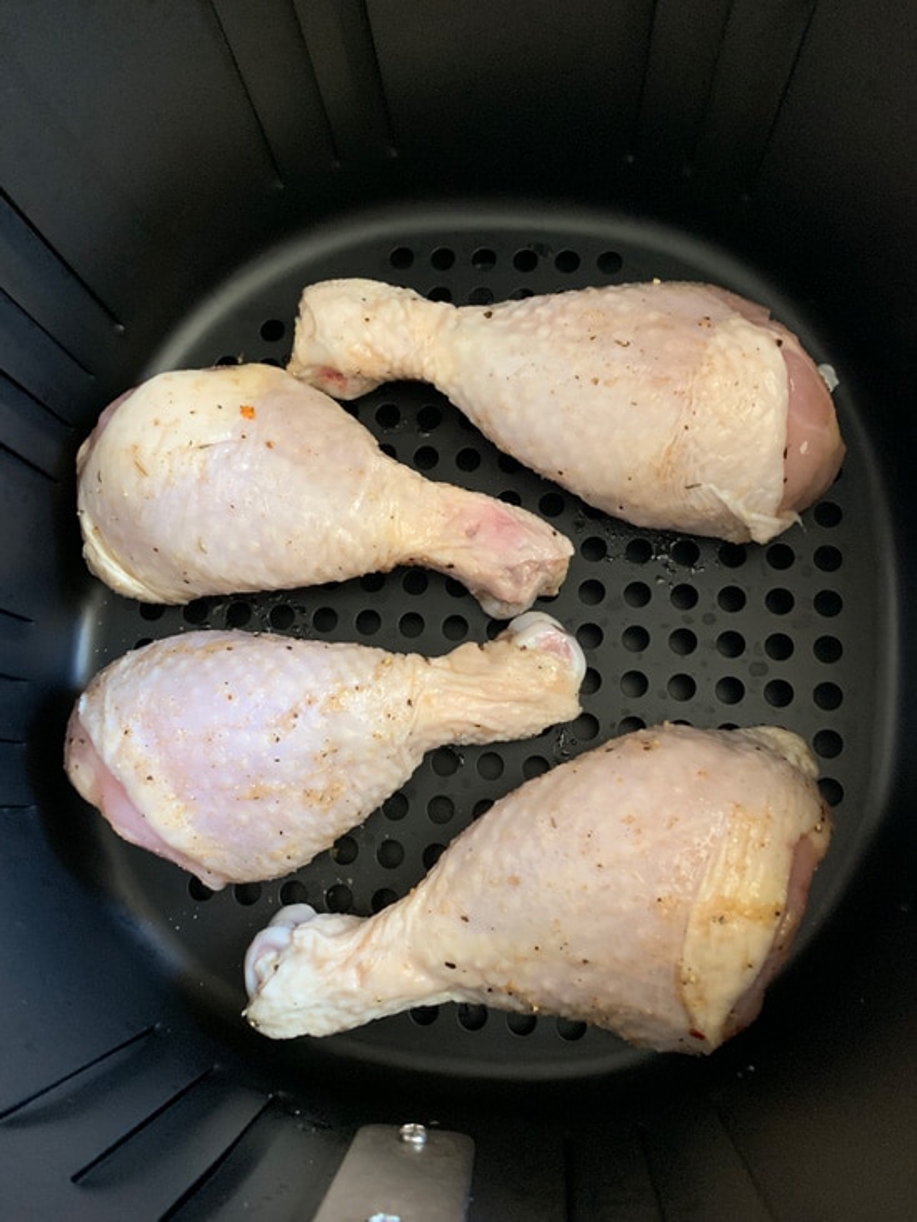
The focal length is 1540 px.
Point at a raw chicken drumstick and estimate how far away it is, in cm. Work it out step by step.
Pixel: (586, 901)
Endpoints: (250, 1001), (826, 826)
Size in pixels = √((826 − 250)² + (1001 − 826)²) = 602 px
Real size ≈ 12.9 cm
Depth = focal length × real size / size in pixels = 1540 × 12.9 / 602 = 33.0 cm
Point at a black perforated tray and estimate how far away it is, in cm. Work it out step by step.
Pixel: (614, 607)
Endpoints: (247, 1034), (727, 260)
Size in pixels = √((727 − 247)² + (1034 − 260)²) = 911 px
Real size ≈ 22.4 cm
Depth = focal length × real size / size in pixels = 1540 × 22.4 / 911 = 37.9 cm
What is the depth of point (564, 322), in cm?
35.4
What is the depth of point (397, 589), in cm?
38.6
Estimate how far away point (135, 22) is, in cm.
35.4
